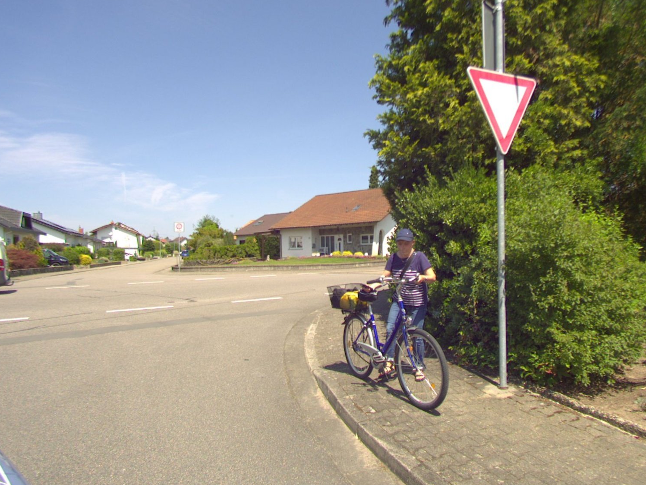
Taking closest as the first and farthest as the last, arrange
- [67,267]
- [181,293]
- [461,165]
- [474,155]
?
[474,155], [461,165], [181,293], [67,267]

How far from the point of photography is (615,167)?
6.80m

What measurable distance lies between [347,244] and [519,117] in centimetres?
3881

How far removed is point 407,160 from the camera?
7.26 metres

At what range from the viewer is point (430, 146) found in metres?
7.15

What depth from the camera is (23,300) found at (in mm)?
13166

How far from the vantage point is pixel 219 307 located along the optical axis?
10.8 metres

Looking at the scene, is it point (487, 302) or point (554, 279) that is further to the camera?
point (487, 302)

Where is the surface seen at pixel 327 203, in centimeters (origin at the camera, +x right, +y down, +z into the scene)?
(55, -432, 4896)

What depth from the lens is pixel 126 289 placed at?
16.5 metres

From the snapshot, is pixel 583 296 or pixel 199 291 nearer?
pixel 583 296

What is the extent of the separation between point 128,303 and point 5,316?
105 inches

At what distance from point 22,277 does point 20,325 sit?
771 cm

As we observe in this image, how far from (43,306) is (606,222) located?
1262 centimetres

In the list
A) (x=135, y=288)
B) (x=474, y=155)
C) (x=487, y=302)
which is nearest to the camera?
(x=487, y=302)

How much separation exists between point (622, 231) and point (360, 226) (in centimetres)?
3802

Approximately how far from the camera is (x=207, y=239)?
6353 cm

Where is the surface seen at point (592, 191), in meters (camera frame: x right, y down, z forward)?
(4.09, -0.75, 6.44)

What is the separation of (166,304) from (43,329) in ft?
11.5

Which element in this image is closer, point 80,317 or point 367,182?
point 80,317

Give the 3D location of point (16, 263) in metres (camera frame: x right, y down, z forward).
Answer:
(-10.44, 0.69, 14.94)

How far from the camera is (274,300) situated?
1211 cm

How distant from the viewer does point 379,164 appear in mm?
7924
